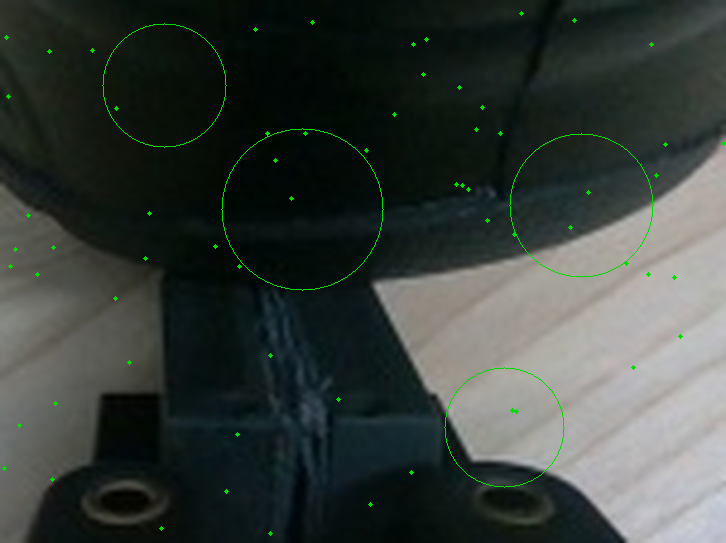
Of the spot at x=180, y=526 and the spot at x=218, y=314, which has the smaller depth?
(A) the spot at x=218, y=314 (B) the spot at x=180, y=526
B
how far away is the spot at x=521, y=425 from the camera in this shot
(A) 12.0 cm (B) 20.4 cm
A
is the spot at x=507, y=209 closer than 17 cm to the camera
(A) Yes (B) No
A
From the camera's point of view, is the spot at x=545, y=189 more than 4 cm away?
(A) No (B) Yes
B
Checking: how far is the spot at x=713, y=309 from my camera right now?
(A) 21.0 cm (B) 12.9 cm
B
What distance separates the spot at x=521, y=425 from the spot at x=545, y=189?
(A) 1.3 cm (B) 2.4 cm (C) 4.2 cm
C
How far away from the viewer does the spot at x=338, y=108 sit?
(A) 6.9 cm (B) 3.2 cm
A
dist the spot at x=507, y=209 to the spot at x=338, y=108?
1.7 cm
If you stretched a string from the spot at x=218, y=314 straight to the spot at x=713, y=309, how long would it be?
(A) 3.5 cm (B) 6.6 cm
B
